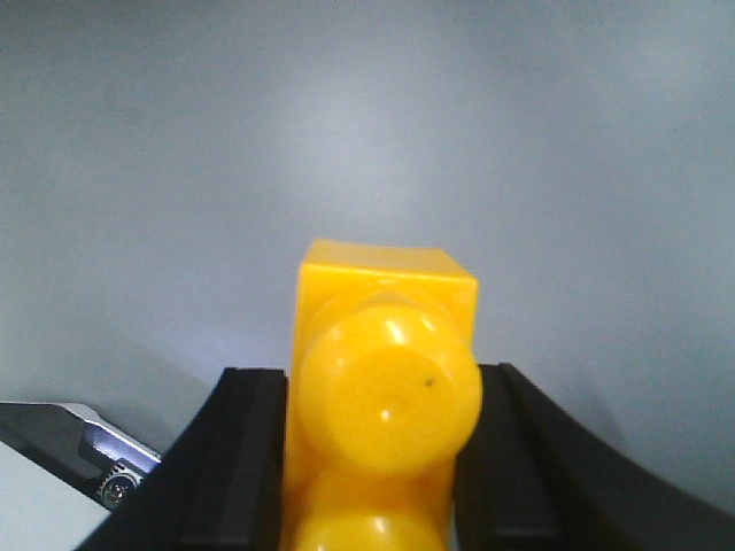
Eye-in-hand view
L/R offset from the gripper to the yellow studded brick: right 0.003 metres
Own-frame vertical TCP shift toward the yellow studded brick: up
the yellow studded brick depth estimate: 0.094 metres
